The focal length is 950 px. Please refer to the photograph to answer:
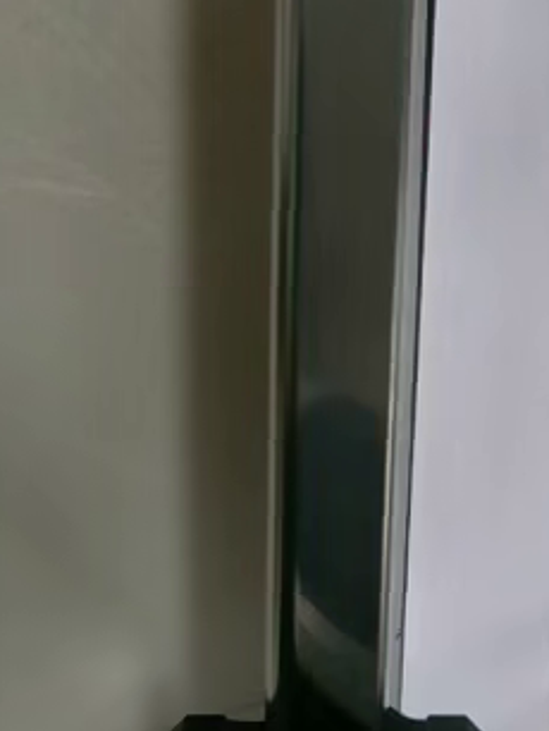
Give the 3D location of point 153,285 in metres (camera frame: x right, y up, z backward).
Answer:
(-0.013, 0.009, -0.107)

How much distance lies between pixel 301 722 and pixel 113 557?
1.16 inches

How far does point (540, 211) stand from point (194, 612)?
67 mm

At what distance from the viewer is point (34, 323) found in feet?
0.34

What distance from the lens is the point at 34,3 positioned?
0.10 meters

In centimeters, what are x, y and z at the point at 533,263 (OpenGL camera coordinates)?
(3.4, 1.3, -12.0)

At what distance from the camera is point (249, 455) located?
4.55 inches

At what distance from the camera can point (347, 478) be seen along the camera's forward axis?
0.315 ft

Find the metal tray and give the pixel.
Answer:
(354, 118)

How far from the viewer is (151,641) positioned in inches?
4.69

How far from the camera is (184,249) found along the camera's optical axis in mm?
107

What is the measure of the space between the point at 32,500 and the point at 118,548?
0.01m

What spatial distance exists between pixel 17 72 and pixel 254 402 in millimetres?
45

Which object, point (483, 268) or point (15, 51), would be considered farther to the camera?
point (483, 268)

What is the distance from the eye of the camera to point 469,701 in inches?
5.38

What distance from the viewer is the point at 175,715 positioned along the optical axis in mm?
122
